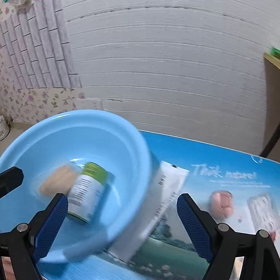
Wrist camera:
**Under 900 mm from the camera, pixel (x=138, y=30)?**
Yes

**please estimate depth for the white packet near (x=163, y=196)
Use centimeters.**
Around 24.1 cm.

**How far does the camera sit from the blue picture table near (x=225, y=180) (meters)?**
Looks like 0.271 m.

